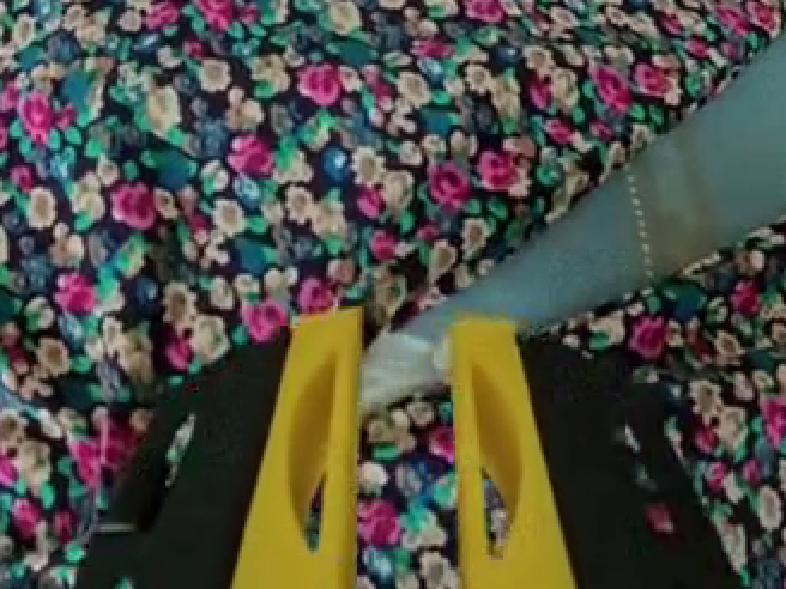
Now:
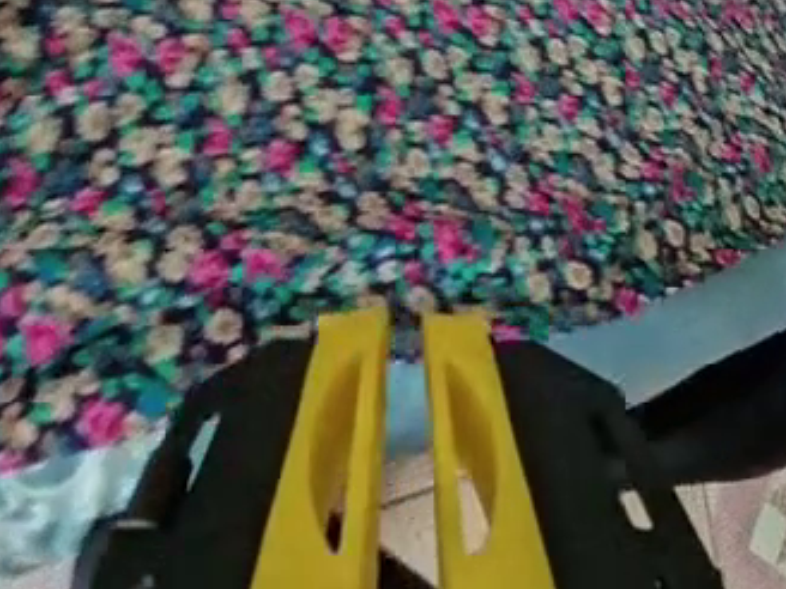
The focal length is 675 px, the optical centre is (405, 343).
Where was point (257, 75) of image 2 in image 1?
out of view
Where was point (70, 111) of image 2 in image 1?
out of view
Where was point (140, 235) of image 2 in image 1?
out of view
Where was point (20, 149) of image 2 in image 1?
out of view
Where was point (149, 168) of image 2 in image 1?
out of view
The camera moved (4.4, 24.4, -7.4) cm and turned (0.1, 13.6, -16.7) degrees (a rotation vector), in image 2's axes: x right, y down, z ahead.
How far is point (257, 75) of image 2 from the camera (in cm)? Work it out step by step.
Same point in image 1: out of view, so can't triangulate
Depth by eye: about 30.6 cm
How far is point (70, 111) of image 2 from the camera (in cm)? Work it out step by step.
Same point in image 1: out of view, so can't triangulate
Depth by eye: about 26.6 cm
